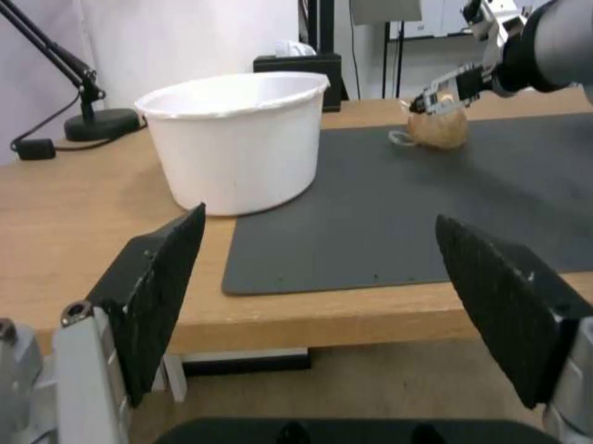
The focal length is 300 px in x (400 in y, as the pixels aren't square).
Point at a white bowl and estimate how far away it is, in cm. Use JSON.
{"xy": [241, 135], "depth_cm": 28.1}
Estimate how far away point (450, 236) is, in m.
0.113
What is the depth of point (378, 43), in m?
2.795
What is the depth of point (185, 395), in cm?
112.0
